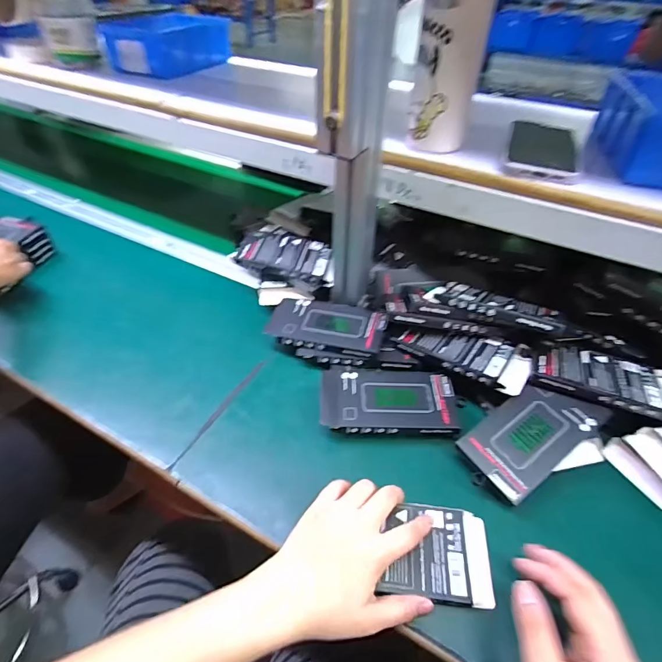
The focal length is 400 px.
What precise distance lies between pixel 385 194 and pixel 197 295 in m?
0.333

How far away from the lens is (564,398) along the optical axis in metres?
0.436

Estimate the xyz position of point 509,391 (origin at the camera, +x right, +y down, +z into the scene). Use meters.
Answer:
(0.193, 0.066, 0.435)

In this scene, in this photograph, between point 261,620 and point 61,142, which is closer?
point 261,620

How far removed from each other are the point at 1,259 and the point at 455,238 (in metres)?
0.616

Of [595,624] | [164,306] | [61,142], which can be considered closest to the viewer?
[595,624]

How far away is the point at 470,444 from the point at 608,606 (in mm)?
163

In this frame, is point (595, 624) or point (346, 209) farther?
point (346, 209)

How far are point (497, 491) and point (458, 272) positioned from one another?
12.40 inches

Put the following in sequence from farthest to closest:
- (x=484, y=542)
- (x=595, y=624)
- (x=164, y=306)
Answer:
(x=164, y=306) > (x=484, y=542) > (x=595, y=624)

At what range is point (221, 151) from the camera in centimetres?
128.5

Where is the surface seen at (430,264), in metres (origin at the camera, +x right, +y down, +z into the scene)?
(0.150, -0.101, 0.610)

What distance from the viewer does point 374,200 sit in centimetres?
47.2

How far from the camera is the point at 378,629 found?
0.304 metres

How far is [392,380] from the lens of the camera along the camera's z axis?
0.485 m

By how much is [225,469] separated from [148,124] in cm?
126.3

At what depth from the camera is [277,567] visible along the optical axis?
1.037ft

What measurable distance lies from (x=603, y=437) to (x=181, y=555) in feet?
1.848

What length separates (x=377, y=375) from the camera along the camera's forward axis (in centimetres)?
49.2

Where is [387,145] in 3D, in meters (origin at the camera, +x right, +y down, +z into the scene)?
(0.067, -0.219, 0.476)

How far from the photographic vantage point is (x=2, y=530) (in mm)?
598

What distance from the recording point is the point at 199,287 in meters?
0.646

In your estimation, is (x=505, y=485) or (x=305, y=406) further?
(x=305, y=406)
